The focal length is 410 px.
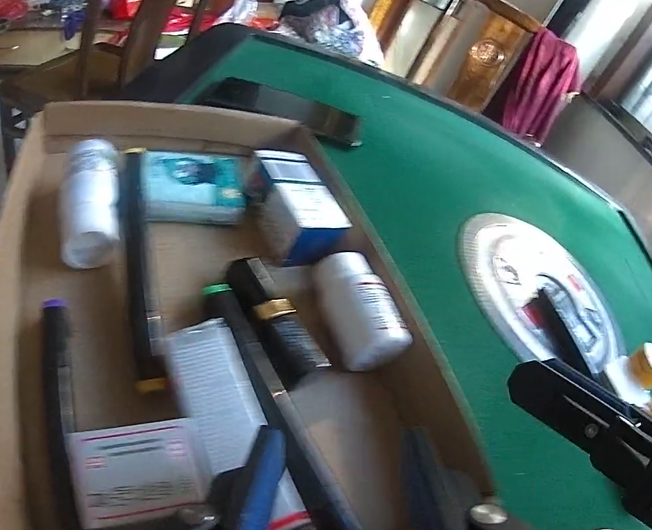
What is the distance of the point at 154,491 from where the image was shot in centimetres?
10.7

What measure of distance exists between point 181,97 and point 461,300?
309mm

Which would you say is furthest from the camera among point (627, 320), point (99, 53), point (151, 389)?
point (99, 53)

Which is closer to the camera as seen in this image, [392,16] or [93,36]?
[93,36]

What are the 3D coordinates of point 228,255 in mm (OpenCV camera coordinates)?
(-56, -6, 230)

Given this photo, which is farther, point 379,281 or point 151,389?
point 379,281

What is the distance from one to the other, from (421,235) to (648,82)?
2169 mm

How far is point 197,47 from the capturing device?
0.464m

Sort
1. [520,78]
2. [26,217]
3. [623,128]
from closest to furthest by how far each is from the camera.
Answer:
[26,217]
[520,78]
[623,128]

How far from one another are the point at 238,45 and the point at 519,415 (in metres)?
0.553

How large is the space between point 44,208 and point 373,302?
20.1cm

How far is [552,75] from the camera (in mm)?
1032

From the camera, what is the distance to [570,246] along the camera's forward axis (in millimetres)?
451

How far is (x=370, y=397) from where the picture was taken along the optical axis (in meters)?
0.204

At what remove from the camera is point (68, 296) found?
175 millimetres

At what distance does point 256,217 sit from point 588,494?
0.297 m

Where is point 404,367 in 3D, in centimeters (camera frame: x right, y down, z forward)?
(4.2, 5.5, 21.2)

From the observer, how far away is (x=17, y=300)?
6.22 inches

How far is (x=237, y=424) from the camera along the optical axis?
138mm

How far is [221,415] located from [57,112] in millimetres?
227

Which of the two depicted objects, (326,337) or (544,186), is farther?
(544,186)

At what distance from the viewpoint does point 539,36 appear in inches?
39.70

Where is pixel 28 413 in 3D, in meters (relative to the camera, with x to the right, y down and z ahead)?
(-0.127, 0.056, 0.131)
